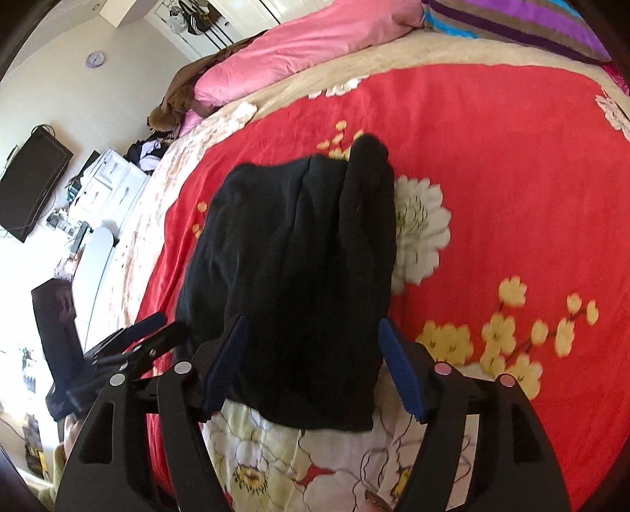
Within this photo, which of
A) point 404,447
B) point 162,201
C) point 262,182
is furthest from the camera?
point 162,201

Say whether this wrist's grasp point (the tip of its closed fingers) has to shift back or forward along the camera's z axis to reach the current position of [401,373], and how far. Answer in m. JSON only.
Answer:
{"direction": "back", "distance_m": 0.047}

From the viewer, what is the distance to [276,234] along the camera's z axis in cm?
15.4

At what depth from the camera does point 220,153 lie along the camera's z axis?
43.4cm

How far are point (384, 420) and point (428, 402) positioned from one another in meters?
0.089

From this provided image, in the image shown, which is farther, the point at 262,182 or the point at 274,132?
the point at 274,132

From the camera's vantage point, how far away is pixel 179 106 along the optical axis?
30.59 inches

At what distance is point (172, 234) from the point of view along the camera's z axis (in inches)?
15.04

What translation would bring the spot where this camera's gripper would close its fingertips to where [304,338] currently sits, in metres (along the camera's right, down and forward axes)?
(-0.006, 0.011, 0.009)

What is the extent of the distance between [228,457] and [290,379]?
138 millimetres

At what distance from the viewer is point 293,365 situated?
5.37 inches

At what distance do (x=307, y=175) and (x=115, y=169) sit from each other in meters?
1.834

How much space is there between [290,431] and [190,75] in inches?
46.55

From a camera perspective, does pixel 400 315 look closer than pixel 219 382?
No

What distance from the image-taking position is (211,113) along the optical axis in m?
0.834

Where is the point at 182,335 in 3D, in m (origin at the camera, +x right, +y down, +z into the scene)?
(-0.108, 0.064, 0.173)

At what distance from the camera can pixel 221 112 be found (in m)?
0.739

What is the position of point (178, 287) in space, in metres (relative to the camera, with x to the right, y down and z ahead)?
(-0.202, 0.043, 0.322)

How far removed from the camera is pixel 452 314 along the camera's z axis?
0.461 ft

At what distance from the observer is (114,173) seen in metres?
1.194

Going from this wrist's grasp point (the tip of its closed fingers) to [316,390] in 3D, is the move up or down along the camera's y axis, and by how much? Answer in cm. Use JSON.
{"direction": "down", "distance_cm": 4.0}

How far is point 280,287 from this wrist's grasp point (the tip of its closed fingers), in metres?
0.030

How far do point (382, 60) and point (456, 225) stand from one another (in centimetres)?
44.9

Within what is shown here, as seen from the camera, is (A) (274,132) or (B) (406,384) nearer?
(B) (406,384)

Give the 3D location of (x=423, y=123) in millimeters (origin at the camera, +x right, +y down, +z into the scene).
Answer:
(124, -153, 220)

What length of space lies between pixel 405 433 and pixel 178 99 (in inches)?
46.95

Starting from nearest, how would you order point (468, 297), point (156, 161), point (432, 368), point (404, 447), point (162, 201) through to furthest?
point (432, 368)
point (404, 447)
point (468, 297)
point (162, 201)
point (156, 161)
